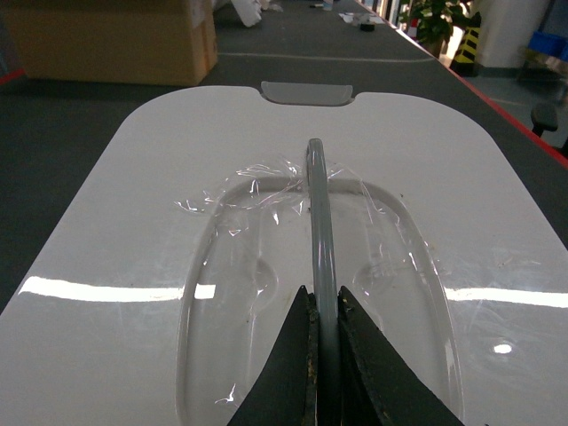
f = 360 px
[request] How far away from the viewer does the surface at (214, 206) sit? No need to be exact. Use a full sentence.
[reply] The range from the camera to the surface at (214, 206) is 17 centimetres.
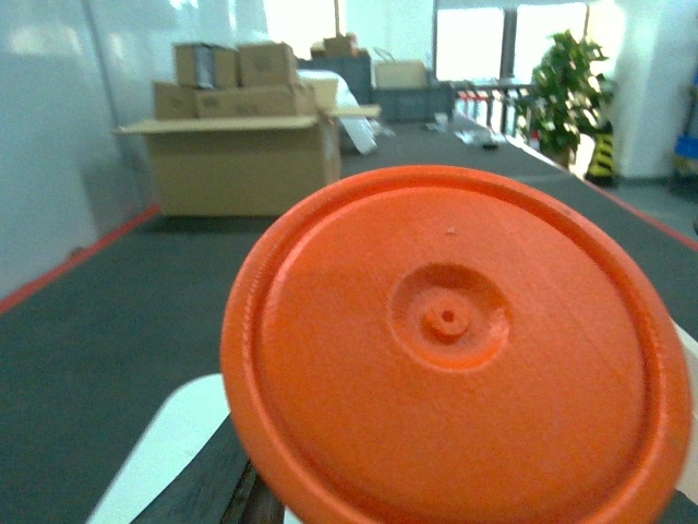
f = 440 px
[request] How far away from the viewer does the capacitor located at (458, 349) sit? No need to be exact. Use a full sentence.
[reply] The range from the camera to the capacitor located at (458, 349) is 7 centimetres.
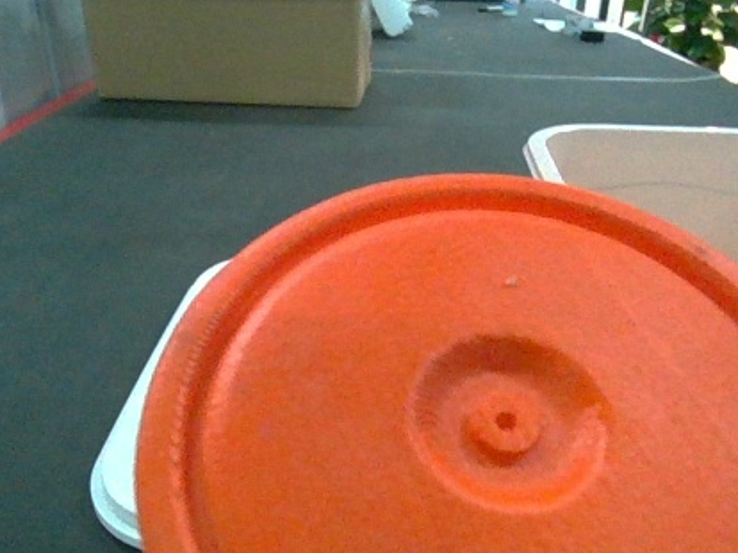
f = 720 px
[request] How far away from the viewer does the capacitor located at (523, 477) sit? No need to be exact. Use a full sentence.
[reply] The range from the camera to the capacitor located at (523, 477) is 7 centimetres.
